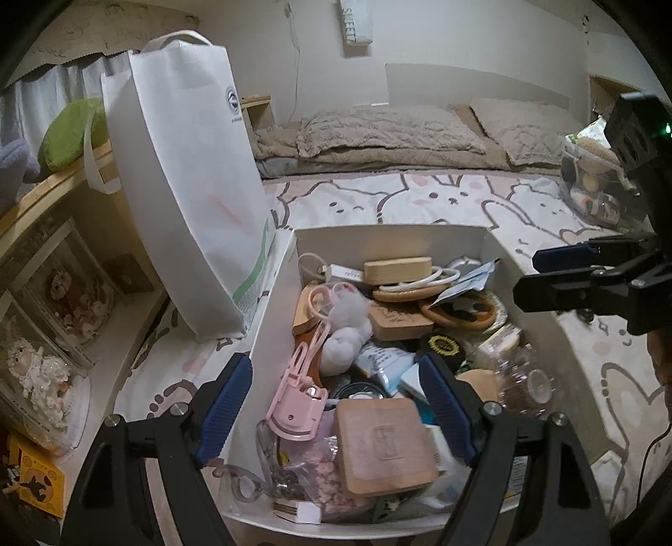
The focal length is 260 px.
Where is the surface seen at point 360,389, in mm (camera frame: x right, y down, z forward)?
(24, 89, 213)

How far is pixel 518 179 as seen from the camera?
629 mm

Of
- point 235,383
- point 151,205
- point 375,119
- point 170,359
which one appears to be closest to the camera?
point 235,383

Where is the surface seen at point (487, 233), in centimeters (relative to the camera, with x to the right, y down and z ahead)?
(20.5, -7.3, 29.3)

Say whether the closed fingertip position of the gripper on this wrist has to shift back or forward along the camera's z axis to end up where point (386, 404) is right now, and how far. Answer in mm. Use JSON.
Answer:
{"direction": "forward", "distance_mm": 44}

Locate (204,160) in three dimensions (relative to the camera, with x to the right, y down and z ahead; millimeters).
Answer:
(-144, -142, 237)

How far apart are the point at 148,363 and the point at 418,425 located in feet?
1.159

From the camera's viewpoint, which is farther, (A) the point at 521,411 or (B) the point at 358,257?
(B) the point at 358,257

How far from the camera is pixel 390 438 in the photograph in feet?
0.496

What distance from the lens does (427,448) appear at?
14.7cm

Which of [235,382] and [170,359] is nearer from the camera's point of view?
[235,382]

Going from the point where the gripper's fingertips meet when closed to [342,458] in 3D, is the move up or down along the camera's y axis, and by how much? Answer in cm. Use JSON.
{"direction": "down", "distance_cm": 7.2}

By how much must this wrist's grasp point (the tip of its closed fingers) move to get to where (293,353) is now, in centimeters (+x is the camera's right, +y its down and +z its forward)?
(-4.3, 3.7, 14.2)

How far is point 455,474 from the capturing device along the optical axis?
0.136m

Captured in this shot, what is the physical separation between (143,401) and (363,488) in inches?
11.85

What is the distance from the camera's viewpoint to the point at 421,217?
531mm

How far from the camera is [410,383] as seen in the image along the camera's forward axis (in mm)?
200

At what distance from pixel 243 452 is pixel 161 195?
23.7 cm

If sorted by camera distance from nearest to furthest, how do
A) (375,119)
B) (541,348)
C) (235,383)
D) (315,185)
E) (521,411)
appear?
(235,383) < (521,411) < (541,348) < (315,185) < (375,119)

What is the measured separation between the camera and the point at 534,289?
9.9 cm

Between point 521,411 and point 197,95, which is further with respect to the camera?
point 197,95

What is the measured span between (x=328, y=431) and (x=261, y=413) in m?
0.055

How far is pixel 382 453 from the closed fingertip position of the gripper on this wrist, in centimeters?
8.0

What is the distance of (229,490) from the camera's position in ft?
0.340

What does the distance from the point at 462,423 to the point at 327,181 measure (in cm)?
73.5

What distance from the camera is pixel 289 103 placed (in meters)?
1.001

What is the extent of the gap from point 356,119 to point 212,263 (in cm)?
75.5
